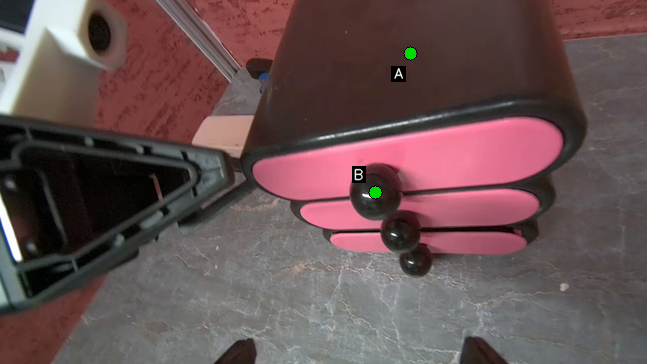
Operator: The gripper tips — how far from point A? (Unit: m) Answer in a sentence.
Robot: Point A sits 0.136 meters from the gripper's fingertips.
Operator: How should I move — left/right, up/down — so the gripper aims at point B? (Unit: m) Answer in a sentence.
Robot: To aim the arm at point B, jog it 0.010 meters right and 0.029 meters up.
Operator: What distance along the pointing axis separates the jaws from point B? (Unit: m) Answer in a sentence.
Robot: Point B lies ahead of the gripper tips, along the gripper axis, by 0.067 meters.
